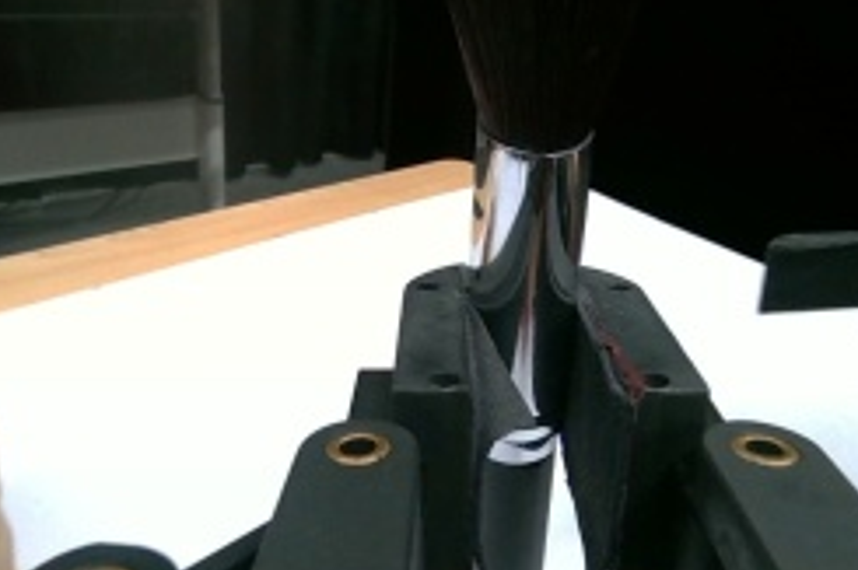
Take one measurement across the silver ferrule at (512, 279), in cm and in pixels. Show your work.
Actual span ≈ 1.3 cm
Edges: (472, 277), (577, 283)
Apparent span = √((577 - 472)² + (283 - 277)²) = 105 px
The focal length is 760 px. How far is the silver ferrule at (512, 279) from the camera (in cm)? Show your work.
Distance = focal length · actual span / apparent span = 760 · 1.3 / 105 = 9.4 cm
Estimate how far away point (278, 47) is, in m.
2.289
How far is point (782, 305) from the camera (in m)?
0.235
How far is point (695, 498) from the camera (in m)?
0.075
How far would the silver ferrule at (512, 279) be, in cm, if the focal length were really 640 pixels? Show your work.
Distance = focal length · actual span / apparent span = 640 · 1.3 / 105 = 7.9 cm
